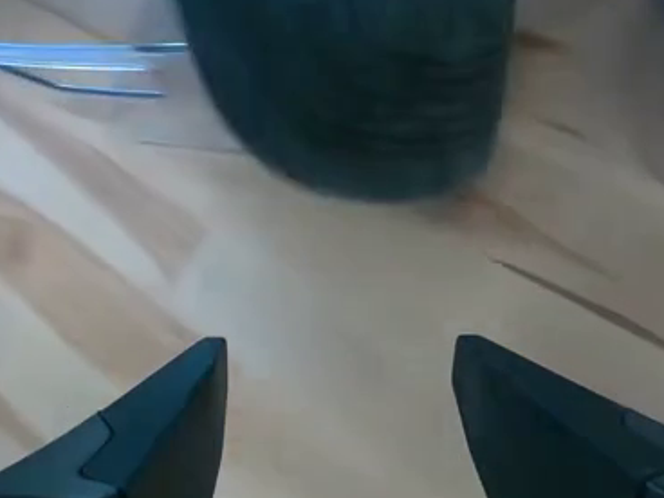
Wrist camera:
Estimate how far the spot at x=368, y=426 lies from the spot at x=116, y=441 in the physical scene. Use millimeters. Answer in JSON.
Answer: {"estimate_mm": 167}
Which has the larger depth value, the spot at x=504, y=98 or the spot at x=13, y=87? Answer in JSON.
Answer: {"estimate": "spot at x=13, y=87"}
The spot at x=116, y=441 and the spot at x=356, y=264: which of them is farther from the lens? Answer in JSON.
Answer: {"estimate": "spot at x=356, y=264"}
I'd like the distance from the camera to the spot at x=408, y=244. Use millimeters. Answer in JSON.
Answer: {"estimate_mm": 233}
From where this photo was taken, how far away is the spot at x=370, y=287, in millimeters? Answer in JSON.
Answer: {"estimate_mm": 234}
